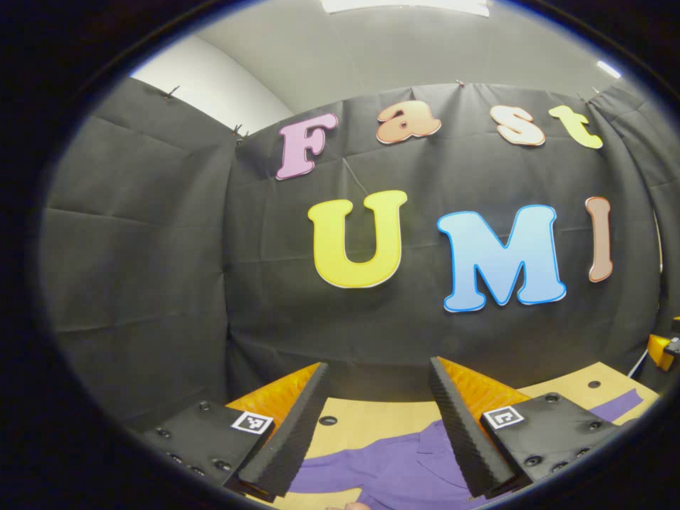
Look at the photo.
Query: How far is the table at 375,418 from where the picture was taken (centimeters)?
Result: I'd say 55.2 centimeters.
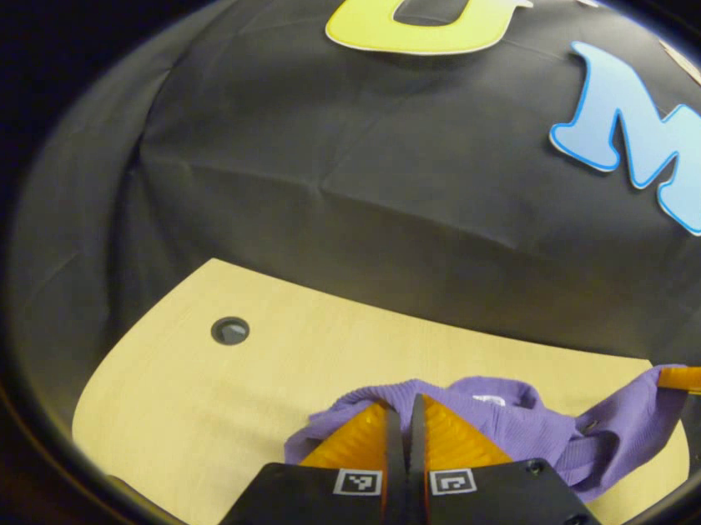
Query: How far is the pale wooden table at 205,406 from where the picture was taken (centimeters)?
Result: I'd say 24.9 centimeters.
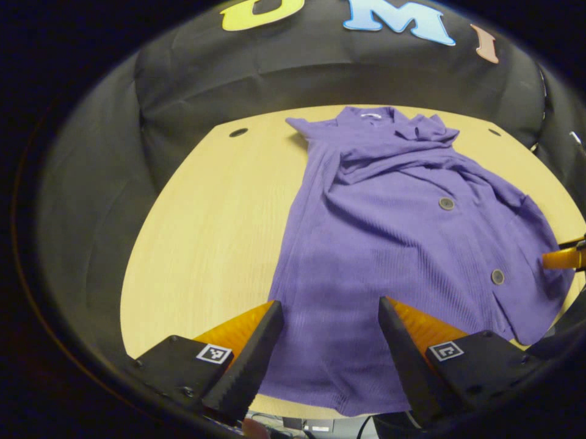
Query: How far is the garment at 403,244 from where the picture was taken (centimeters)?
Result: I'd say 18.2 centimeters.
